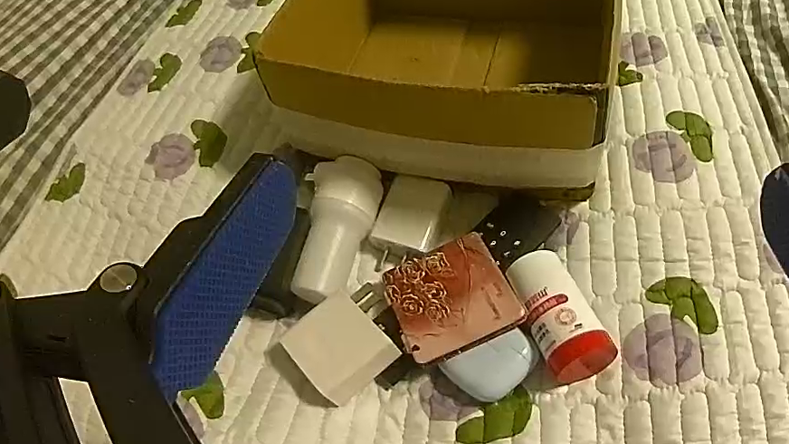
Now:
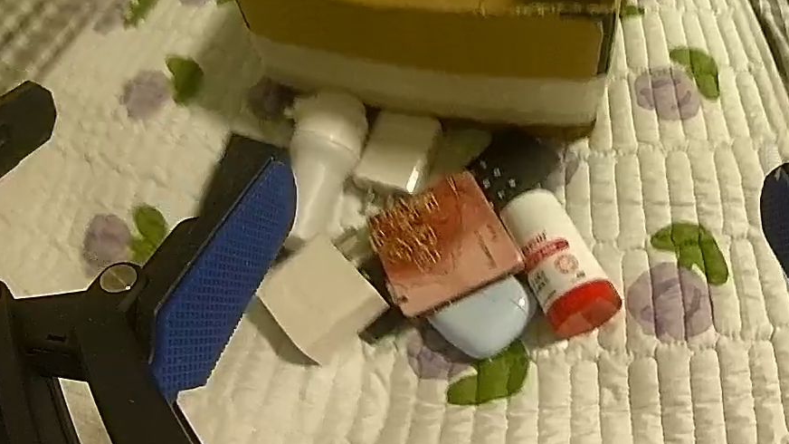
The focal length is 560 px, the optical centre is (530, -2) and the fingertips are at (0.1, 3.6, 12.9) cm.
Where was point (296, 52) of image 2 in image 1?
[315, 122]
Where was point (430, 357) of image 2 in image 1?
[440, 401]
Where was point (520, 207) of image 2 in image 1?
[524, 265]
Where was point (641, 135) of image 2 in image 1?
[638, 197]
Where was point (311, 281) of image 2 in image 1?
[331, 330]
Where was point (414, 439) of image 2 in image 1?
out of view
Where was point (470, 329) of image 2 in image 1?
[477, 375]
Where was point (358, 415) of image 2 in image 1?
out of view
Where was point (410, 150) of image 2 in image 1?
[422, 213]
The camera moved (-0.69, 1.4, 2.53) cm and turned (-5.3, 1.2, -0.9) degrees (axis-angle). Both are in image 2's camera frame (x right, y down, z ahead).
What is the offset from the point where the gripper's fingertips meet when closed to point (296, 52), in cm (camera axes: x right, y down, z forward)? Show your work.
Same point in image 1: (315, 122)
Lens distortion: too large to triangulate
Depth by eye: about 30.5 cm
Right of the camera: about -13.6 cm
Down from the camera: about 3.1 cm
Offset = (right, down, depth) - fingertips = (-13.6, 3.1, 30.5) - (0.1, 3.6, 12.9) = (-13.7, -0.5, 17.6) cm
If I closed now, would that point be between the fingertips? no
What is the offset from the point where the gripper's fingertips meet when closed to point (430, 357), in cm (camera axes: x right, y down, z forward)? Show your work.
Same point in image 1: (440, 401)
Lens distortion: too large to triangulate
Depth by eye: about 23.3 cm
Right of the camera: about -5.0 cm
Down from the camera: about 17.8 cm
Offset = (right, down, depth) - fingertips = (-5.0, 17.8, 23.3) - (0.1, 3.6, 12.9) = (-5.1, 14.2, 10.4) cm
If I closed now, would that point be between the fingertips? no
